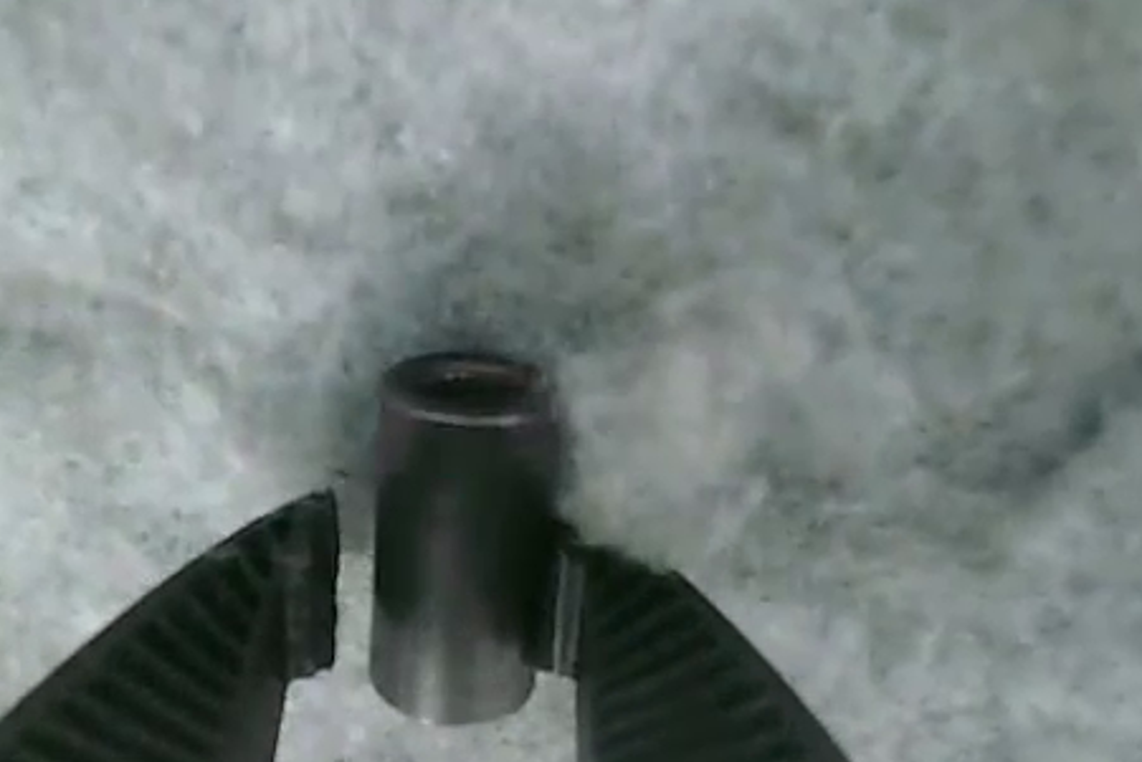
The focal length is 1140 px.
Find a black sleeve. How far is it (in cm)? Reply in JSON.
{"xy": [459, 535], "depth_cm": 11.2}
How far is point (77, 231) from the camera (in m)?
0.117
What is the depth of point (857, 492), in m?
0.126
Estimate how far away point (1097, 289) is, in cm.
11.8
